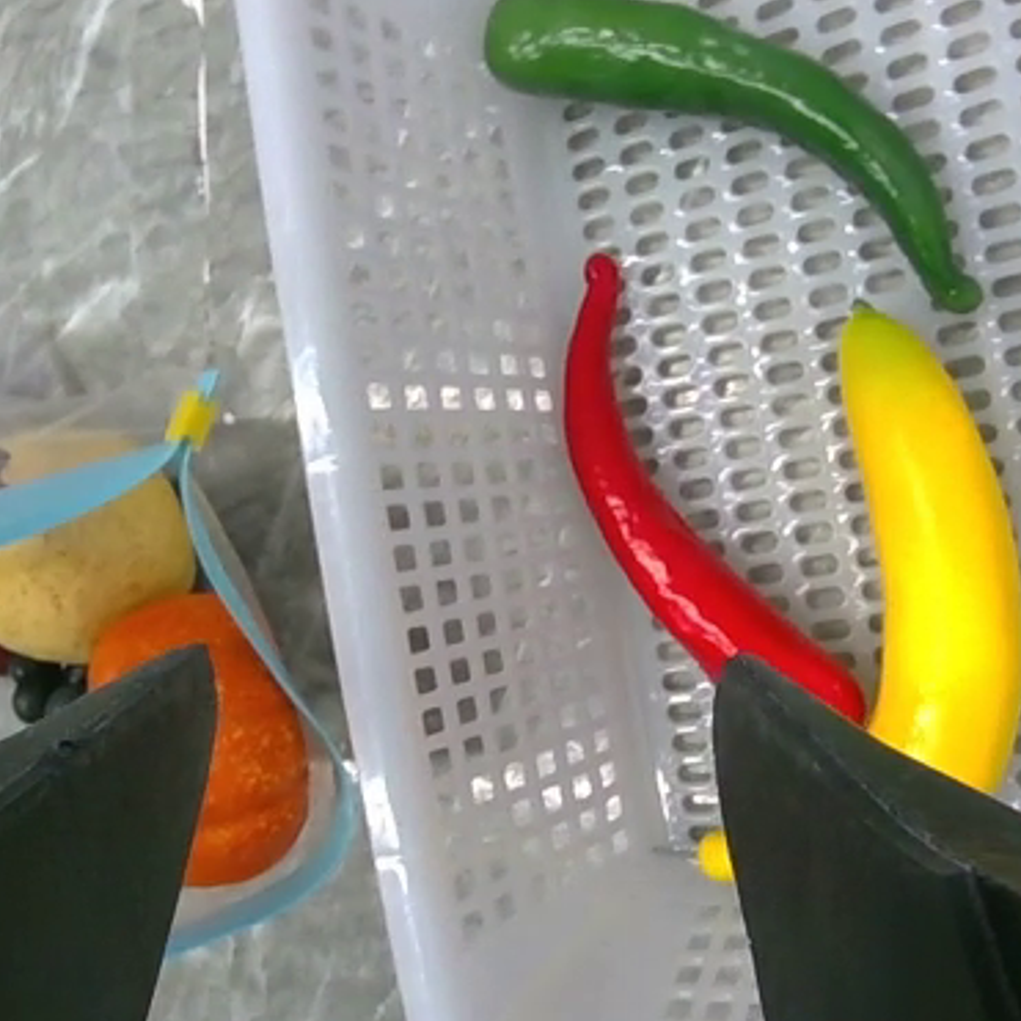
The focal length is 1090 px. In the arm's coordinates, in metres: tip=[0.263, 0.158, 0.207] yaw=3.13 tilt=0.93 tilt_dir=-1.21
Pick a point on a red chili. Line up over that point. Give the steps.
Red chili: at (689, 590)
Where the gripper would land: (746, 595)
Gap right in the image: about -0.015 m
Gap up in the image: about 0.001 m
Image right, in the arm's axes = (cos(yaw), sin(yaw)) = (cos(3.13), sin(3.13)) = (-1.000, 0.012)
Image up, in the arm's axes = (-sin(yaw), cos(yaw)) = (-0.012, -1.000)
Move = gap right * image right + gap up * image up = -0.015 * (-1.000, 0.012) + 0.001 * (-0.012, -1.000) = (0.015, -0.001) m
New position = tip + move = (0.263, 0.158) + (0.015, -0.001) = (0.278, 0.157) m
Distance to move = sqrt(0.015^2 + (-0.001)^2) = 0.015 m
Lined up already (within 0.02 m)? 0.015 < 0.02, so yes
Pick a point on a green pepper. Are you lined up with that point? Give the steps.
Green pepper: at (612, 48)
Where the gripper would land: (746, 595)
Gap right in the image: about -0.037 m
Gap up in the image: about 0.152 m
Image right, in the arm's axes = (cos(yaw), sin(yaw)) = (cos(3.13), sin(3.13)) = (-1.000, 0.012)
Image up, in the arm's axes = (-sin(yaw), cos(yaw)) = (-0.012, -1.000)
Move = gap right * image right + gap up * image up = -0.037 * (-1.000, 0.012) + 0.152 * (-0.012, -1.000) = (0.035, -0.152) m
New position = tip + move = (0.263, 0.158) + (0.035, -0.152) = (0.298, 0.006) m
Distance to move = sqrt(0.035^2 + (-0.152)^2) = 0.156 m
Lined up (within 0.02 m)? 0.156 >= 0.02, so no
